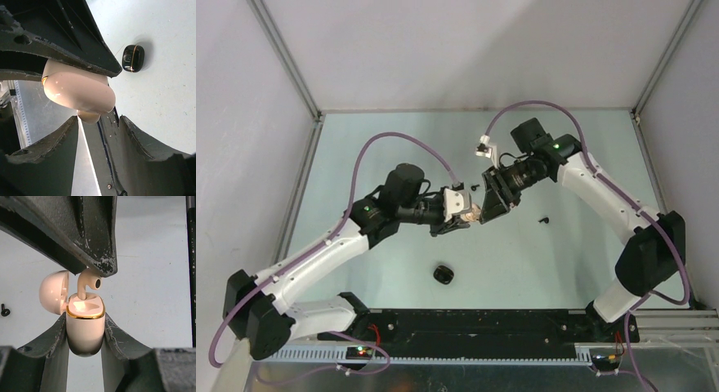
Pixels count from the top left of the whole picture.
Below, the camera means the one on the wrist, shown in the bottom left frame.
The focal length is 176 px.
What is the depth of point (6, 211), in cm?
11.3
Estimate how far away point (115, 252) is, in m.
0.116
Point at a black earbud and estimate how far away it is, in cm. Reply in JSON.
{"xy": [4, 312], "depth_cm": 37.5}
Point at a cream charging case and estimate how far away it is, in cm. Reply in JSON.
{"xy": [86, 336], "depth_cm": 9.3}
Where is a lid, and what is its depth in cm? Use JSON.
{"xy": [53, 291], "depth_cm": 9.2}
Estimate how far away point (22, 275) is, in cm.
39.4
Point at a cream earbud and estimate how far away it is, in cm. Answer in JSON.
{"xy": [88, 279], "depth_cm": 12.0}
